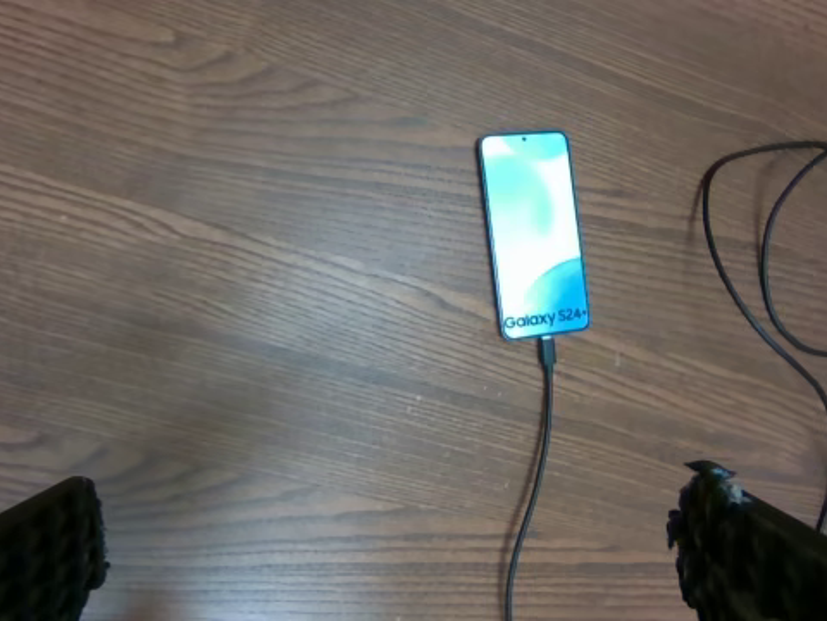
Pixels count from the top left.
1. What's the distance to the phone from the camera position?
A) 429 millimeters
B) 726 millimeters
C) 150 millimeters
D) 254 millimeters
A
2. Check the length of the phone.
A) 394 millimeters
B) 248 millimeters
C) 156 millimeters
D) 626 millimeters
C
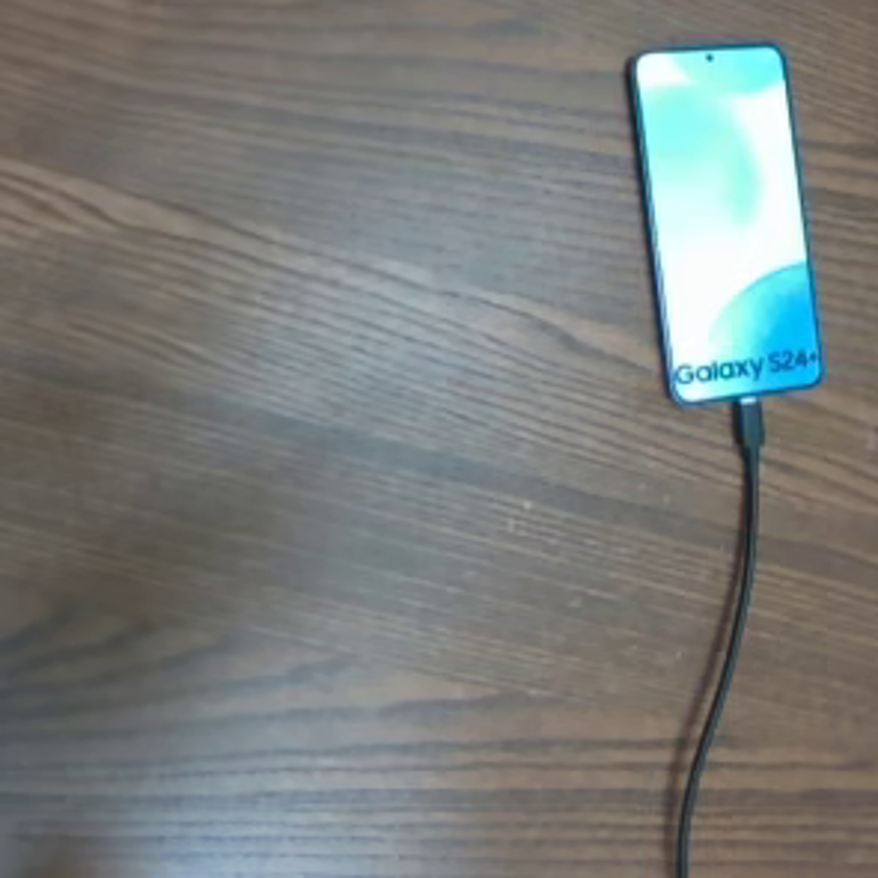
3. What's the distance to the phone from the camera position?
A) 281 millimeters
B) 429 millimeters
B
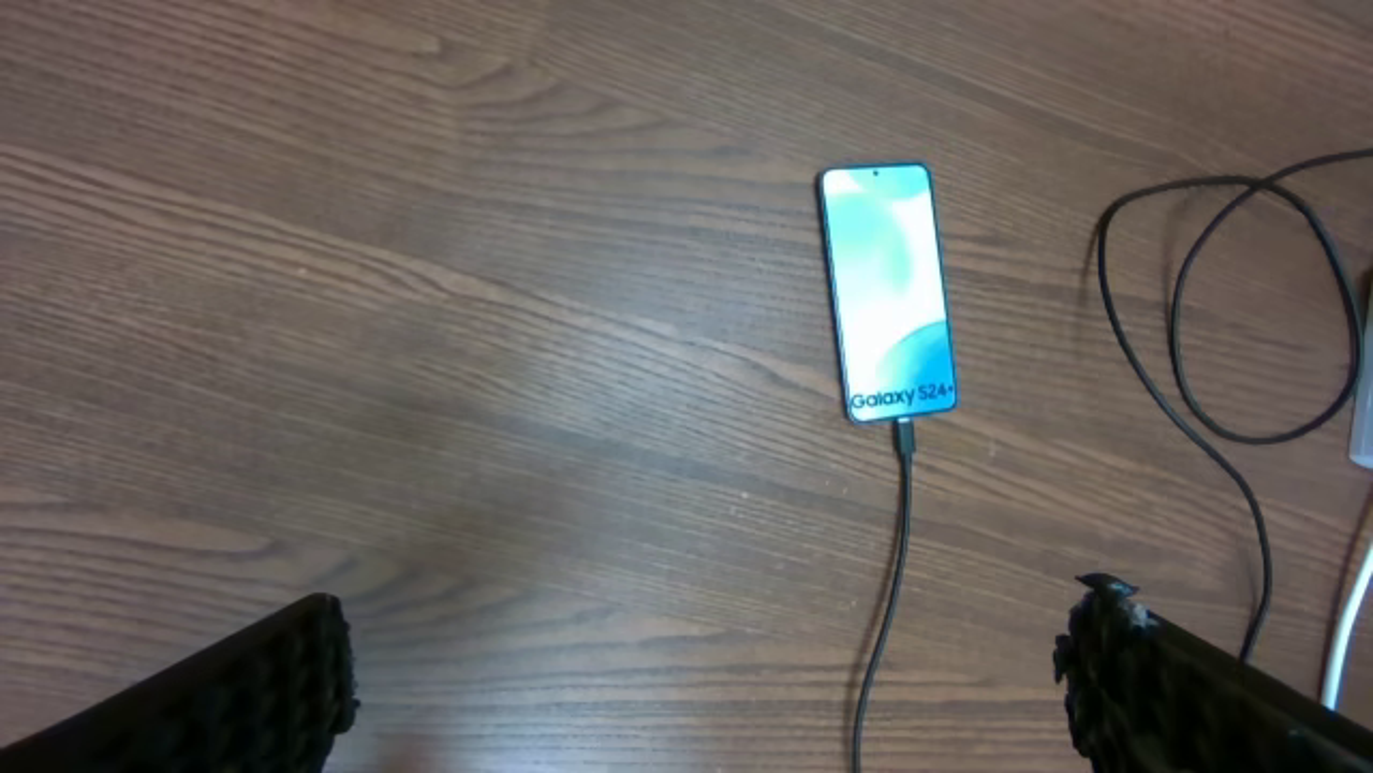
4. What's the distance to the phone from the camera position?
A) 121 millimeters
B) 185 millimeters
C) 282 millimeters
D) 429 millimeters
D
